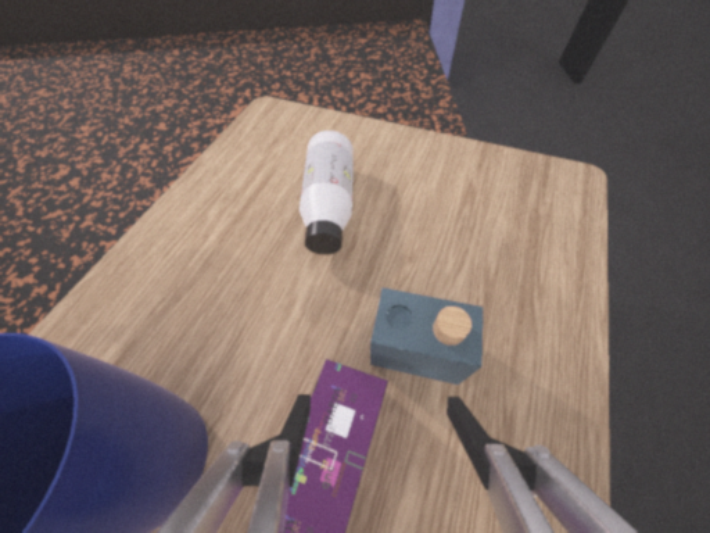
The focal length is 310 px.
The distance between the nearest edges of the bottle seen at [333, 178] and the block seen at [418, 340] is 6.1 cm.
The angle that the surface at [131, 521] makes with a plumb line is 3 deg.
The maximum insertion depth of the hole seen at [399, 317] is 0.3 cm.
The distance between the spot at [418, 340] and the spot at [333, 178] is 15.0 cm.
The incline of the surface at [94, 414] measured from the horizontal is 90 deg.
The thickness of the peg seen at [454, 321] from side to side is 1.8 cm.
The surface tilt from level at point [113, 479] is 89 deg.
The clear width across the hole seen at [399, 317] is 1.6 cm.
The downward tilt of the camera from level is 59 deg.
